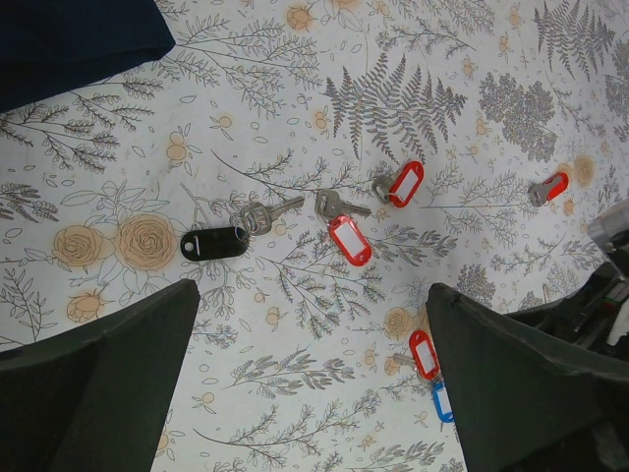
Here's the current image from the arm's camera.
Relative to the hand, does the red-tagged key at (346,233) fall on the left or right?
Pretty sure it's right.

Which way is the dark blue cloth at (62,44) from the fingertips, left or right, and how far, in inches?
My estimate is 5.5 inches left.

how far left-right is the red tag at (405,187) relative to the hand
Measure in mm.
Looks like 84 millimeters right.

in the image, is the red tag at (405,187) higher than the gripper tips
Yes.

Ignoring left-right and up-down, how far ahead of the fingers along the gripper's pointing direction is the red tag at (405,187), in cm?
17.5 centimeters more.

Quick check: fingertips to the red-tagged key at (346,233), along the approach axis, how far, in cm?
The red-tagged key at (346,233): 12.7 centimeters.

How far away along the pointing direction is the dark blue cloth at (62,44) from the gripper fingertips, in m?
That'd be 0.142 meters.

